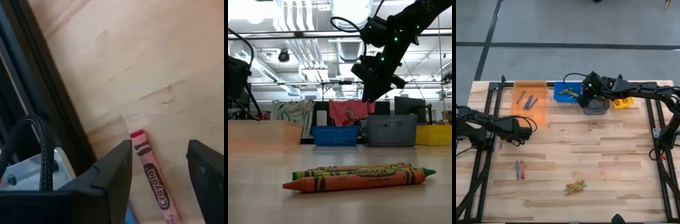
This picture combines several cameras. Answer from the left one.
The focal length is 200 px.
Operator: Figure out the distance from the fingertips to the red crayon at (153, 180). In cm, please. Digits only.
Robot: 2.2
